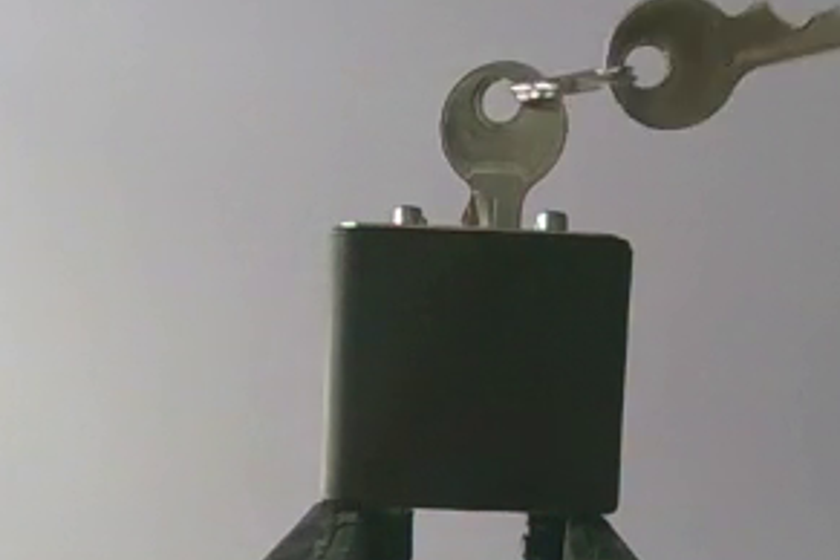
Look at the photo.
vertically in the picture, does the key at 506,151 go down or up to reach the black block-shaped lock at 480,316?
down

Does the width of the black block-shaped lock at 480,316 exceed 2.7 inches? (Y/N)
N

